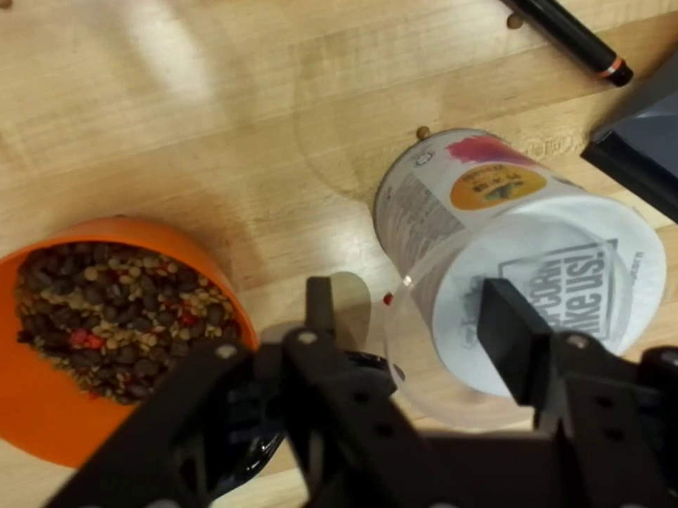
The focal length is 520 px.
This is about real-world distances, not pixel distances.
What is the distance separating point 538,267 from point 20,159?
0.663 ft

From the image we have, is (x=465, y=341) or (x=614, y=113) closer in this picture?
(x=465, y=341)

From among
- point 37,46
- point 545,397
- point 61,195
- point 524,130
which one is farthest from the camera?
point 524,130

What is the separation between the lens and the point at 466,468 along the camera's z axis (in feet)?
0.281

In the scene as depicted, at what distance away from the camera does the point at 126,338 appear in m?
0.232

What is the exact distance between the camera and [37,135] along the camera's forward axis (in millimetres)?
205

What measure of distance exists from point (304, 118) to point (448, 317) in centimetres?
10.7

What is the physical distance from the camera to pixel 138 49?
0.197 metres

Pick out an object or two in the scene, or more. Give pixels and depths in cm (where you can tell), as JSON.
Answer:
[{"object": "dark spoon-like utensil", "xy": [258, 454]}, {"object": "white popcorn can", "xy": [428, 226], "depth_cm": 18.0}, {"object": "clear lid", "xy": [424, 367]}]

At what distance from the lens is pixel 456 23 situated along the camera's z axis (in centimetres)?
21.3

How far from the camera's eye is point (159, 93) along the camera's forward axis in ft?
0.674

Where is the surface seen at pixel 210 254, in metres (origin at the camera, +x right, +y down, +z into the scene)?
(-0.060, 0.000, 0.241)

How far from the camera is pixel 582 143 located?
0.248 meters

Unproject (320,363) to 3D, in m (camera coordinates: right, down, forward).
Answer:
(-0.004, 0.024, 0.112)

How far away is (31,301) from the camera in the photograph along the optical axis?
0.222 m

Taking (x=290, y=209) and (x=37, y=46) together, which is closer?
(x=37, y=46)

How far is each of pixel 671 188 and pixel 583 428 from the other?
0.217 metres

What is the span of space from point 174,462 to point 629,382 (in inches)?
3.87
